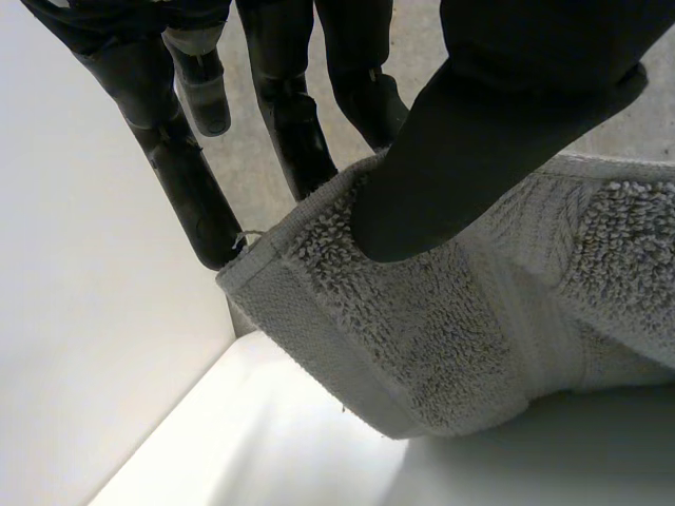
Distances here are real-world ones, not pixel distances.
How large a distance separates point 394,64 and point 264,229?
306 mm

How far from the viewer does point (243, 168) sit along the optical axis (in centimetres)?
62.5

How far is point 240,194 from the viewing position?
2.073 feet

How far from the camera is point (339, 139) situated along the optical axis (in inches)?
23.90

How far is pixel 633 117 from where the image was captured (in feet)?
1.871

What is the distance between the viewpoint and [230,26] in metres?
0.596

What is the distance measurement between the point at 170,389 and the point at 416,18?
574mm

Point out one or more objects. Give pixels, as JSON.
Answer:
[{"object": "towel", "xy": [443, 327]}]

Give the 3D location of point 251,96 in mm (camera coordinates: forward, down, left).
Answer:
(607, -236, 128)

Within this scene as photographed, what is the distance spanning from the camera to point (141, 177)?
482 mm

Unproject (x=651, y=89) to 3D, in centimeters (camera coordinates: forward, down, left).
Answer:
(56.3, -23.0, -42.9)

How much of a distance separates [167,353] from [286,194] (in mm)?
286

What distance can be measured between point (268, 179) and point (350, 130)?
14.3cm

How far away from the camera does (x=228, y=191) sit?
633mm

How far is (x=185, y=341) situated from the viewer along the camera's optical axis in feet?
1.639
